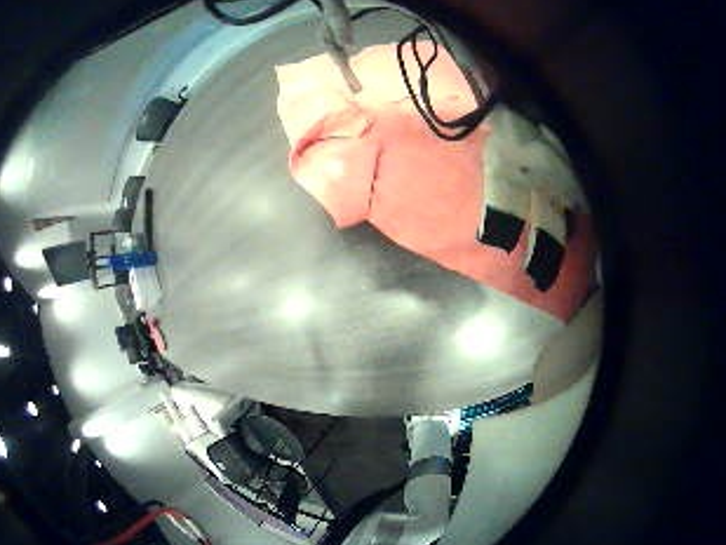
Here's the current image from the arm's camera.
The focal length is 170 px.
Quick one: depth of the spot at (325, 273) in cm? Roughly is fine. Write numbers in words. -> twenty-eight centimetres
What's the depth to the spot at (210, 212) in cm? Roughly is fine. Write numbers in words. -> thirty-two centimetres
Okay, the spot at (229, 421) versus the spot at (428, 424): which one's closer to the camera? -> the spot at (428, 424)
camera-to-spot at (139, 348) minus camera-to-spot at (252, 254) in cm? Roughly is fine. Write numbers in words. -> ninety-six centimetres
